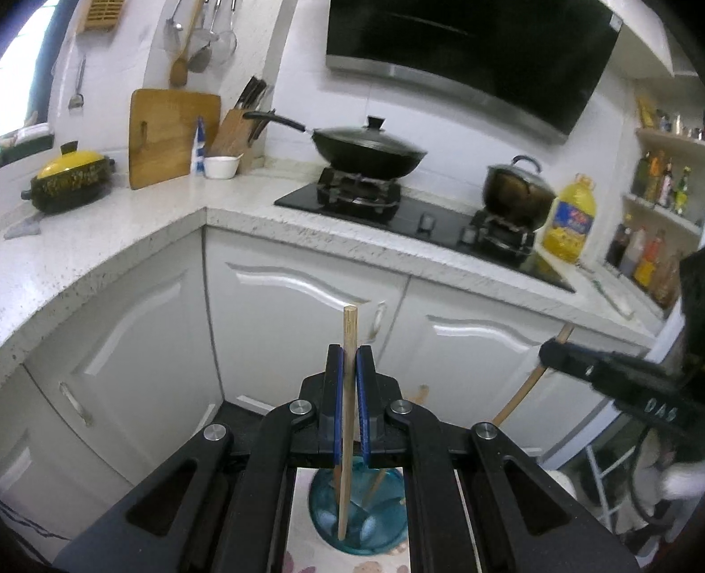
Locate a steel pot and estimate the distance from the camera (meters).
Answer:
(516,189), 0.594 meters

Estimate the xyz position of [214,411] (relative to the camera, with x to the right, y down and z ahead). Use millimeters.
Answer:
(-467, 426, 785)

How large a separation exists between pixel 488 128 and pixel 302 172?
72.5 cm

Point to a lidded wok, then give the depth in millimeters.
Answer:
(369, 151), 592 millimeters

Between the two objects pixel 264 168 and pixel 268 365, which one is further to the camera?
pixel 264 168

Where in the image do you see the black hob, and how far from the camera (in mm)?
(422,219), 572 mm

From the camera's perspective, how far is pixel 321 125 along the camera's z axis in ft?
2.93

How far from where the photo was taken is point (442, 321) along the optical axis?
1.859 feet

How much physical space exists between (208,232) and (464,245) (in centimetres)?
55.7

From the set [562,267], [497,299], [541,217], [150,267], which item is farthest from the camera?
[562,267]

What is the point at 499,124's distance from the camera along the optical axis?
0.79m

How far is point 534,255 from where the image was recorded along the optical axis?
69.4cm

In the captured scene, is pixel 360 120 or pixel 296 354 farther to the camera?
pixel 360 120

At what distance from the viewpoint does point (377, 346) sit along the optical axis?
0.62 m

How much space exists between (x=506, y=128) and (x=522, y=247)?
1.558 feet

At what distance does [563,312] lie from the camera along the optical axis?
0.48 m

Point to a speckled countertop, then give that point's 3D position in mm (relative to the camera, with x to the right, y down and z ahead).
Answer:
(128, 246), at (-326, -59, 300)

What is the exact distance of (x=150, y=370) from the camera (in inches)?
17.14

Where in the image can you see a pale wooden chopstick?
(347, 426)

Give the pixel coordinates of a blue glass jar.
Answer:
[358,524]

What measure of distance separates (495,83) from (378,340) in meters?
0.88

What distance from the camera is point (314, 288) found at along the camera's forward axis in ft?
1.86

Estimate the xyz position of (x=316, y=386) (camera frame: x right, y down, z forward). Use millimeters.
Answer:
(-13, 35, 92)
